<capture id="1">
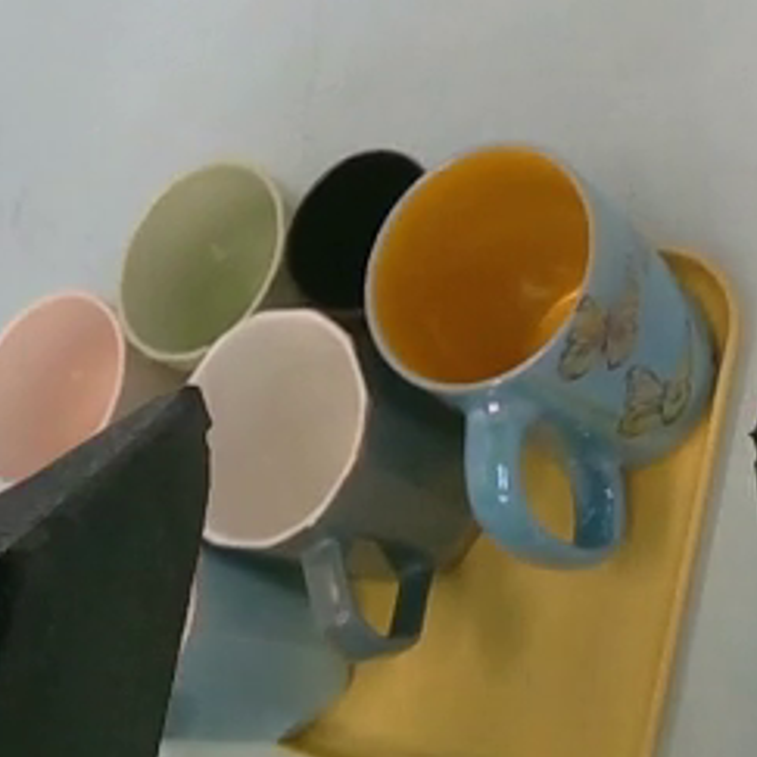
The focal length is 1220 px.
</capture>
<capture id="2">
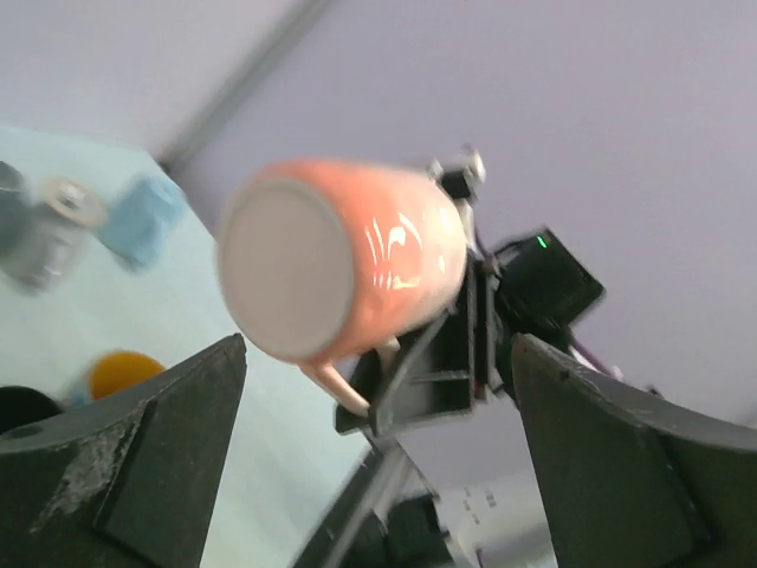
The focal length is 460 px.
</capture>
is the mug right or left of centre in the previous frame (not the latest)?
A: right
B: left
A: right
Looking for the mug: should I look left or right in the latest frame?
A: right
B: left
B: left
